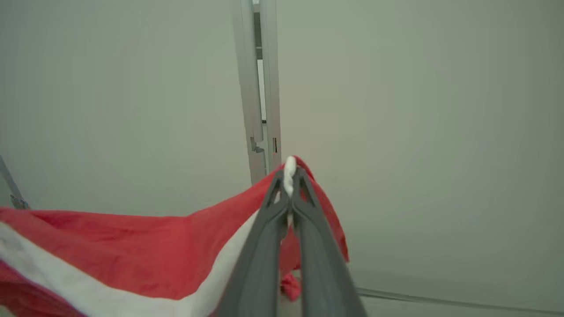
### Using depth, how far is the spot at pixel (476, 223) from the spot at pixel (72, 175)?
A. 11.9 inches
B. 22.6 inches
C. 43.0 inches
C.

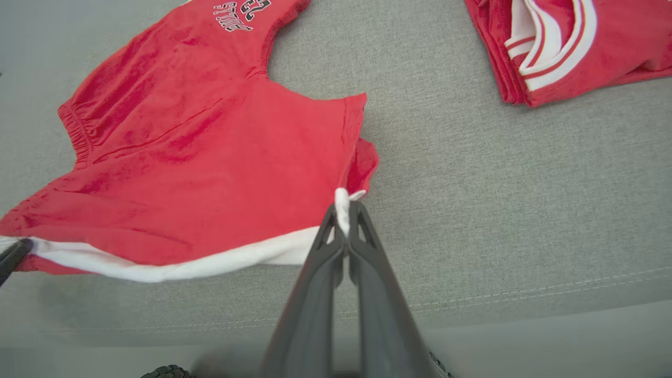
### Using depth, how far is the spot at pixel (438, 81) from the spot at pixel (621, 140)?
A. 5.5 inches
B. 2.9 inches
A.

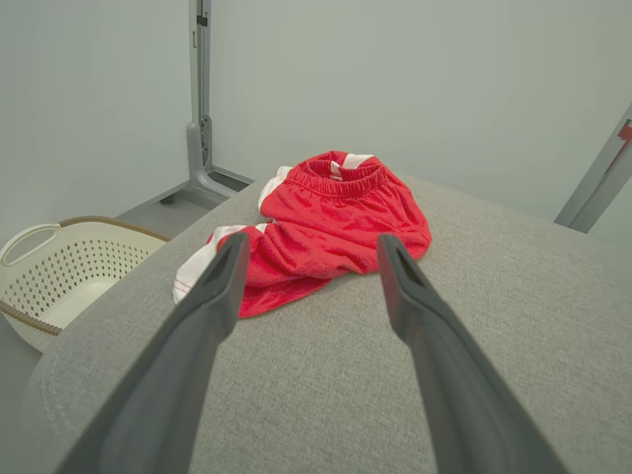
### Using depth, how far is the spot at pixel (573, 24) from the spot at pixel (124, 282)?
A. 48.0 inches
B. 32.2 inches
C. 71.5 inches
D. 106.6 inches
B.

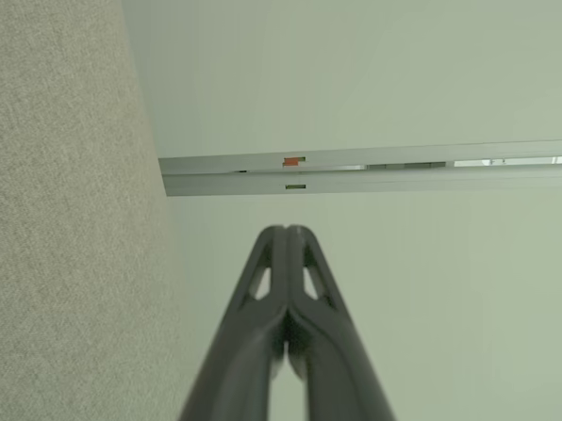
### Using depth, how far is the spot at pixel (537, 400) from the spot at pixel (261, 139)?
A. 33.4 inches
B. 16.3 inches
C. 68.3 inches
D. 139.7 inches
A.

